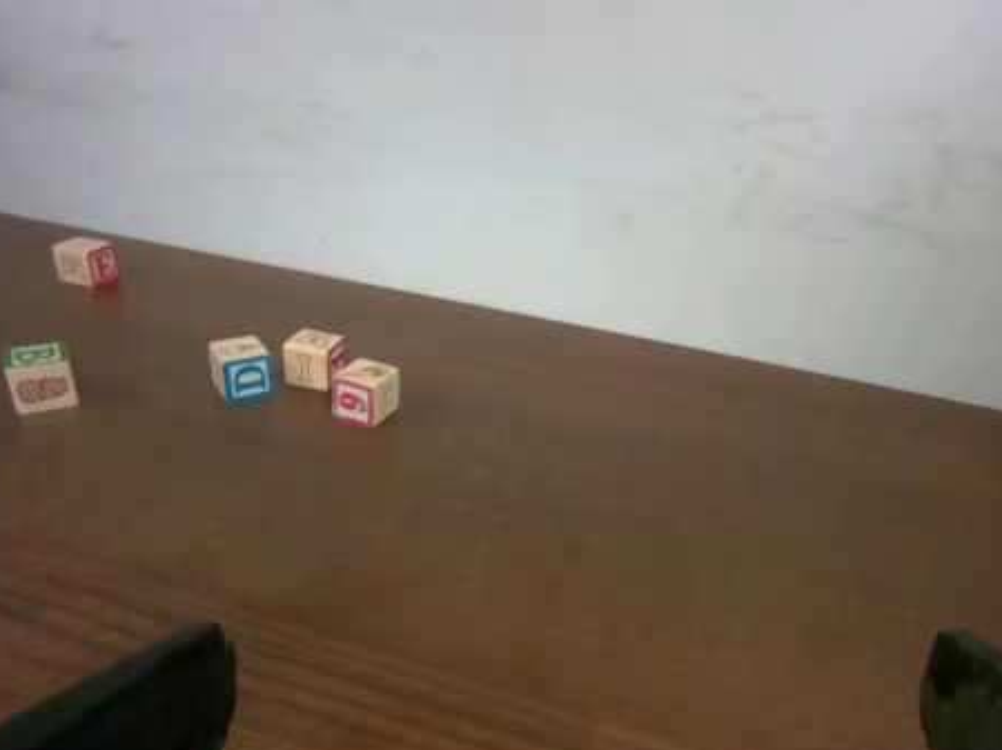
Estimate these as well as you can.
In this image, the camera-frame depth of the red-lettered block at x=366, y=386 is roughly 44.5 centimetres.
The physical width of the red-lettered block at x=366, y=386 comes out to 4.1 centimetres.
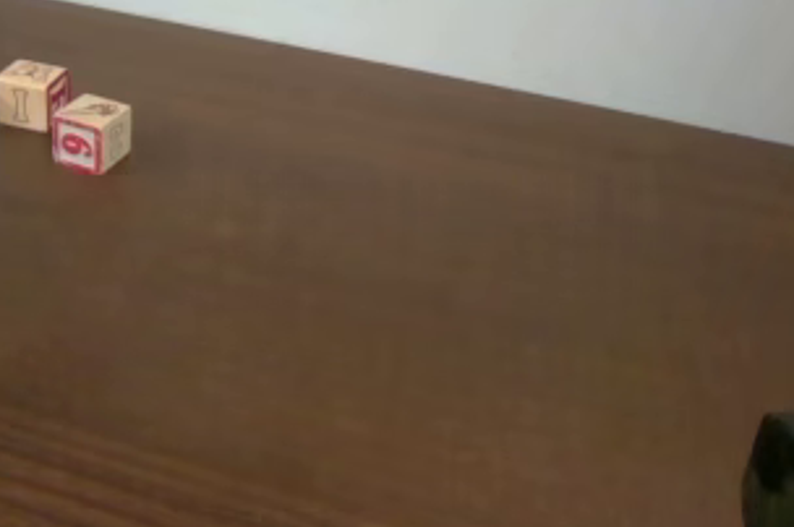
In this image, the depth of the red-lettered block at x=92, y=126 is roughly 44.5 centimetres.
